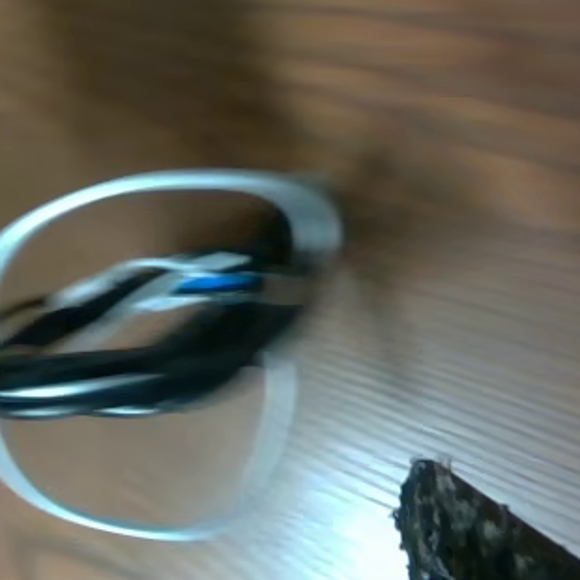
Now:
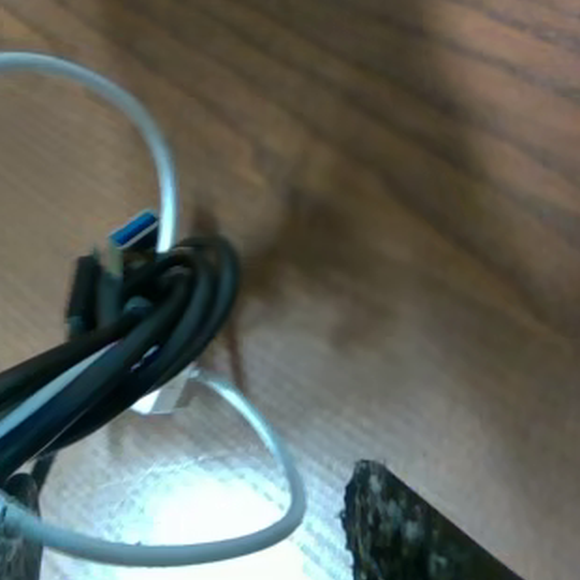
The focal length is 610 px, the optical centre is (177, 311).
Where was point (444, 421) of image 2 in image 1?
[384, 304]
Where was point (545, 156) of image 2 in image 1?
[410, 71]
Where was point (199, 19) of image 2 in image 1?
[144, 49]
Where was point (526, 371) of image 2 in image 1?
[434, 245]
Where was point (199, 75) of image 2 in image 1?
[153, 92]
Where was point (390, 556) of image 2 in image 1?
on the gripper
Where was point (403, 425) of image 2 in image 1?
[355, 316]
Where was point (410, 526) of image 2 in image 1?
on the gripper
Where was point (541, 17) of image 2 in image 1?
out of view
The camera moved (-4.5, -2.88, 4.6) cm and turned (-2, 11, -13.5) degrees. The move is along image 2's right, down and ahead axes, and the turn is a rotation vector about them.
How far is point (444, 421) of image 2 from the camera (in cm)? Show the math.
Same point in image 1: (384, 304)
Lens distortion: small
Without the rotation = (384, 304) rotated by (2, -11, 13.5) degrees = (260, 317)
Disparity in x = 260 - 444 = -184 px
Pixels from centre = 260 - 177 = 83 px
Depth = (focal length * move right - pixels from centre * move ahead) / disparity = (610 * (-4.5) - 83 * 4.6) / (-184) = (-2745 - 381.8) / (-184) = -3126.8 / (-184) = 17.0 cm
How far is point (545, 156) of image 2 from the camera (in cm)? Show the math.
Same point in image 1: (410, 71)
Lens distortion: small
Without the rotation = (410, 71) rotated by (2, -11, 13.5) degrees = (335, 107)
Disparity in x = 335 - 545 = -210 px
Pixels from centre = 335 - 177 = 158 px
Depth = (focal length * move right - pixels from centre * move ahead) / disparity = (610 * (-4.5) - 158 * 4.6) / (-210) = (-2745 - 726.8) / (-210) = -3471.8 / (-210) = 16.5 cm
